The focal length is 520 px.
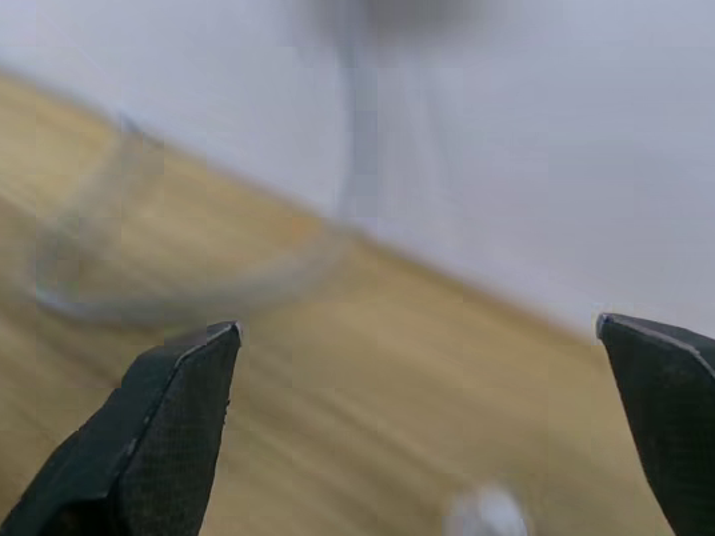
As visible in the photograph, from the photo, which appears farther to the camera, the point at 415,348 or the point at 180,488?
the point at 415,348

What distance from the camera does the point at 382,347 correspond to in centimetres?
25.0

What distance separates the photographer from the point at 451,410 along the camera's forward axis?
22.4 centimetres

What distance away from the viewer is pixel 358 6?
0.244 m

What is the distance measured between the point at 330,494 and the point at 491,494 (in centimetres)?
6.2

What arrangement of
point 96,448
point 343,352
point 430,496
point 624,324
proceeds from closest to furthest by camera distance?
point 96,448, point 624,324, point 430,496, point 343,352

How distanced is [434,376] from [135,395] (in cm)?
18.3

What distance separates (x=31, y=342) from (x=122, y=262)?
62mm

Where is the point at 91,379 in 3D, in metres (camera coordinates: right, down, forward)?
(-0.120, 0.051, 0.237)

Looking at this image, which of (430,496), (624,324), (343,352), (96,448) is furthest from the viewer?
(343,352)

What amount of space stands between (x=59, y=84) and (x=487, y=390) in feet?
1.573

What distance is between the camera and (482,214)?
10.84 inches

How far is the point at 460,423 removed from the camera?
21.9 cm

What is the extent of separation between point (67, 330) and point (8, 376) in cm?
3.2

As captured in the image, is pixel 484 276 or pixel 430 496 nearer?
pixel 430 496

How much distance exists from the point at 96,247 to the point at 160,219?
0.132 ft

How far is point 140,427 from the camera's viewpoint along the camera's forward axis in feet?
0.211

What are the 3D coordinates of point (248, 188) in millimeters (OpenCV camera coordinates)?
(-73, -53, 357)

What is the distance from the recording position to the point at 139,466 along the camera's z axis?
0.204 ft

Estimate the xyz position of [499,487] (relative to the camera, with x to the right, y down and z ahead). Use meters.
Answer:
(0.055, 0.085, 0.196)

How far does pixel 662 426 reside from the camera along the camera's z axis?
7.8 cm

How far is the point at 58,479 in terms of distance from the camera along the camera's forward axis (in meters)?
0.059

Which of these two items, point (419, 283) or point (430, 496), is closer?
point (430, 496)
